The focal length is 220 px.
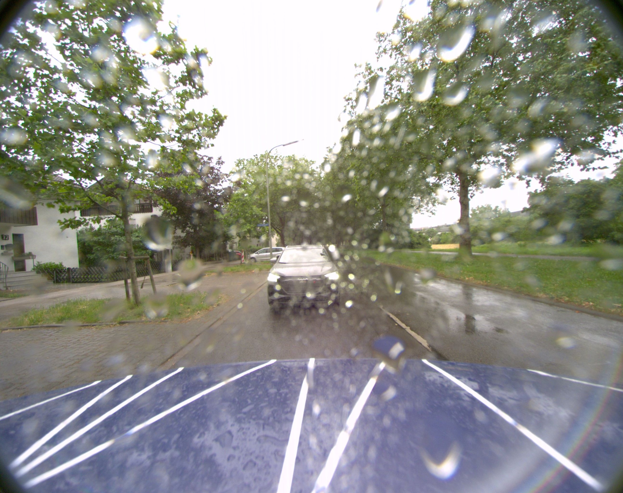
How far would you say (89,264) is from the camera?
2224cm

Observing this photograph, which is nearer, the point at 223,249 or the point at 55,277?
the point at 55,277

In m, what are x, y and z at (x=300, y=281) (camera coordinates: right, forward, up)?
(-0.29, 5.02, -0.73)

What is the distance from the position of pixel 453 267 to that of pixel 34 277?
21.9 m

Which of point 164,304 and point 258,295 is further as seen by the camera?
point 258,295

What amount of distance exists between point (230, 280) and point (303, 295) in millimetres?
8230

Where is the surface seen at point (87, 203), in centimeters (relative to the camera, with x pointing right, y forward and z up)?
(-639, 619, 128)

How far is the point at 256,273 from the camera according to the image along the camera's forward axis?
1464 centimetres

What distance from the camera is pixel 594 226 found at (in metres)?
20.5

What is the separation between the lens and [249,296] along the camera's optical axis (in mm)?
7744

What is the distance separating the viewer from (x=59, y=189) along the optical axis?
15.5ft

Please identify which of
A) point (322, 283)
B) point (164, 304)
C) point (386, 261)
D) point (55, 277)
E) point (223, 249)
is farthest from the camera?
point (223, 249)

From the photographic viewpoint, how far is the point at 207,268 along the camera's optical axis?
19.8 metres

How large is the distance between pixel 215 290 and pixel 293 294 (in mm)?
5491

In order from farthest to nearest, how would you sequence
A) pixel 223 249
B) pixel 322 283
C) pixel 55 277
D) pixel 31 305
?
pixel 223 249
pixel 55 277
pixel 31 305
pixel 322 283

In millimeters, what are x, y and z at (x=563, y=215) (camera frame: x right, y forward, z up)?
(26337, 22959, 3523)

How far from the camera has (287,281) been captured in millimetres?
5024

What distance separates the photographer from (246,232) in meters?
14.9

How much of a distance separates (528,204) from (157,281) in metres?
36.4

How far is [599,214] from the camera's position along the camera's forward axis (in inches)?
755

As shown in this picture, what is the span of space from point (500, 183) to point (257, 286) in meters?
17.0

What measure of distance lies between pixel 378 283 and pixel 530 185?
27.8 ft

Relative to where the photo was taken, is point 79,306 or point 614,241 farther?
point 614,241
